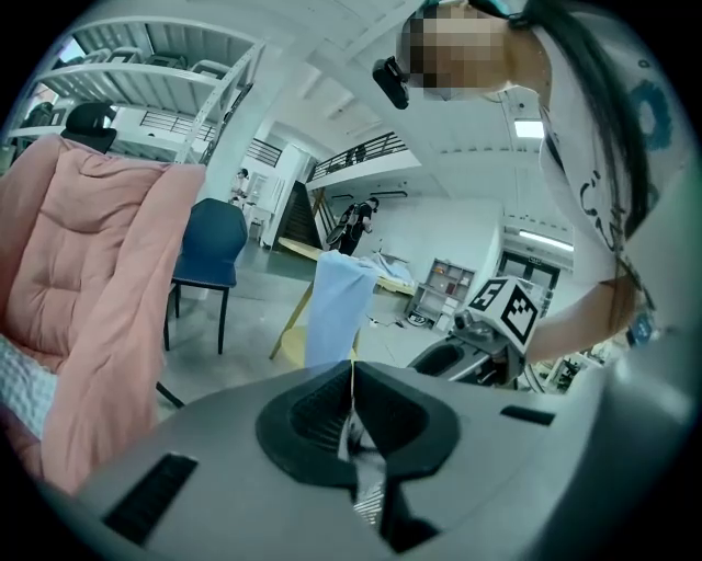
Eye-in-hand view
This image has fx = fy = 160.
(1) I'd like the distance from the camera to the dark blue chair at <208, 247>. Give it in m.
Solution: Approximately 0.88 m.
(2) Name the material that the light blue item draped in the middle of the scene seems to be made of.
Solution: Fabric
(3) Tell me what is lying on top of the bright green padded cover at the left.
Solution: The padded cover is pink, not green.
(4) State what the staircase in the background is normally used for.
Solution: It is used for walking up and down between floors.
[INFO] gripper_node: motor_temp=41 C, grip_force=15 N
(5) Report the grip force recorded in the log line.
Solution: 15 N
